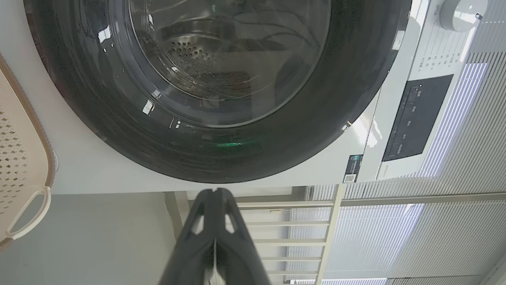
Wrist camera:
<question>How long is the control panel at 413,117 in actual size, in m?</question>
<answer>0.152 m.</answer>
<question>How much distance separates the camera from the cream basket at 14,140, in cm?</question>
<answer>It's 50.3 cm away.</answer>
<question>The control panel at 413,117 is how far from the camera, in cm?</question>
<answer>That's 47.5 cm.</answer>
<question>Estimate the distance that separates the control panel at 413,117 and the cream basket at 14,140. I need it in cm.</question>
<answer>My estimate is 71.6 cm.</answer>
